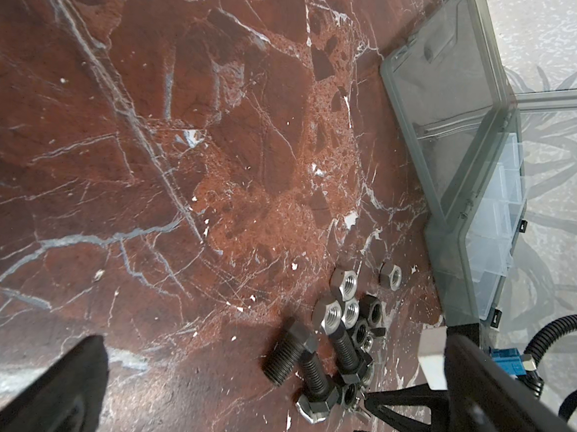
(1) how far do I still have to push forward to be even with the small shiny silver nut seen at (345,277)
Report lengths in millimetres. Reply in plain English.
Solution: About 159 millimeters.
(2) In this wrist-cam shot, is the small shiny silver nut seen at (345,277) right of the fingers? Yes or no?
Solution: yes
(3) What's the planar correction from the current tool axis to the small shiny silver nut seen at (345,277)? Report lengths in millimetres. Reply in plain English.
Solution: It's 61 millimeters to the right and 125 millimeters down in the gripper's frame.
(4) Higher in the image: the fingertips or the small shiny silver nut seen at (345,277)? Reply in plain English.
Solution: In the image, the small shiny silver nut seen at (345,277) appears higher than the fingertips.
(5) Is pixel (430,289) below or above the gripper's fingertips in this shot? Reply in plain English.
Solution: In the shot, pixel (430,289) is above the gripper's fingertips.
